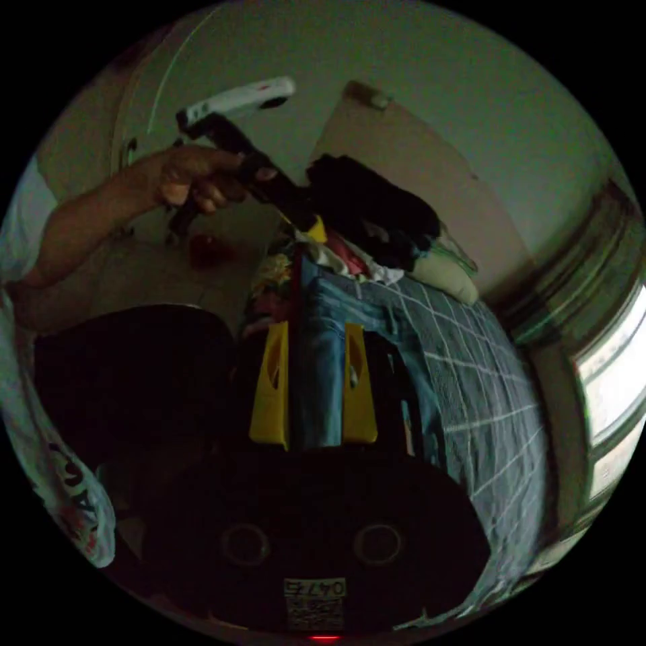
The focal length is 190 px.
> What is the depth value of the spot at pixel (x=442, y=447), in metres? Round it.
0.39
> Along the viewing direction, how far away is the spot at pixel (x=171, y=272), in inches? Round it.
38
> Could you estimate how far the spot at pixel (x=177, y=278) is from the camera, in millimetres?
974
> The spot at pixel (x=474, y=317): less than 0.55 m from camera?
nope
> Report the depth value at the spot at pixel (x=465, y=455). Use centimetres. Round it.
43
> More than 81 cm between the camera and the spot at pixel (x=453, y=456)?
nope
